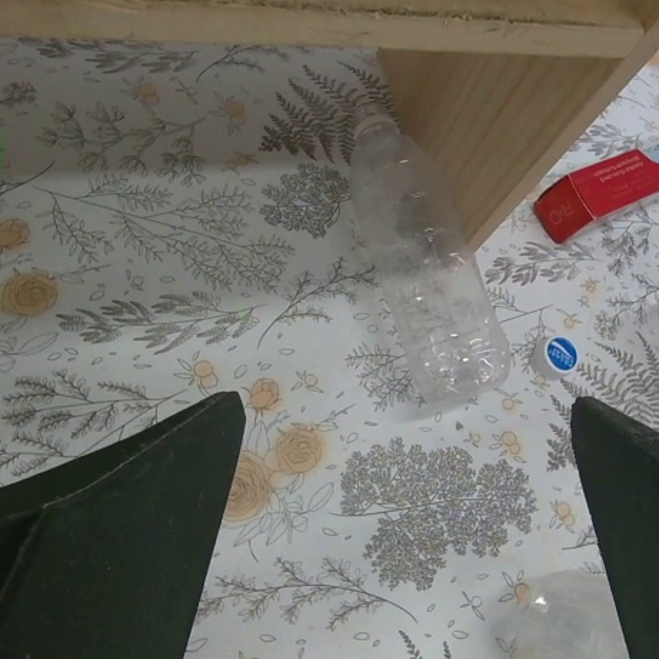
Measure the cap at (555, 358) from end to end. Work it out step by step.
Actual span ~ 3.3 cm
Edges: (532, 358), (578, 358)
Span in pixels = 578 - 532 = 46 px
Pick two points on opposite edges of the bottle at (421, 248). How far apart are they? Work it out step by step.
Actual span ~ 6.1 cm
Edges: (376, 267), (460, 234)
Span in pixels = sqrt((460 - 376)**2 + (267 - 234)**2) = 90 px
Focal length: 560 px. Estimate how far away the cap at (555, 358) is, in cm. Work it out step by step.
Depth = focal length * actual span / span in pixels = 560 * 3.3 / 46 = 40.2 cm
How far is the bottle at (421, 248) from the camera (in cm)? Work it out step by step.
Depth = focal length * actual span / span in pixels = 560 * 6.1 / 90 = 38.0 cm
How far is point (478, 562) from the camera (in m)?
0.348
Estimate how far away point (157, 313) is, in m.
0.335
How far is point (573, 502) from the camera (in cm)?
38.2
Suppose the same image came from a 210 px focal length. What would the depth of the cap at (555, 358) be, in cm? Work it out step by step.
Depth = focal length * actual span / span in pixels = 210 * 3.3 / 46 = 15.1 cm
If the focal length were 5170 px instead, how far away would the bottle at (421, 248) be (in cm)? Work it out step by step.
Depth = focal length * actual span / span in pixels = 5170 * 6.1 / 90 = 350.4 cm
